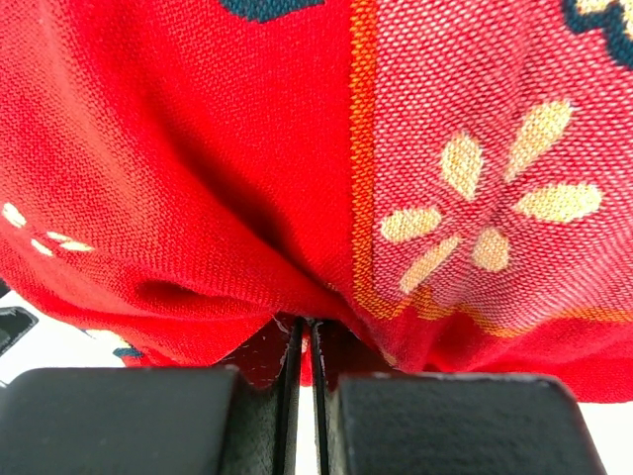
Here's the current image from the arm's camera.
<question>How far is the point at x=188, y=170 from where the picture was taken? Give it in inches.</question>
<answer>4 inches</answer>
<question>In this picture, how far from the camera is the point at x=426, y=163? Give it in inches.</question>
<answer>4 inches</answer>
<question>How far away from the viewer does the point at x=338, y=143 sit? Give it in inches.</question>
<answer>4 inches</answer>
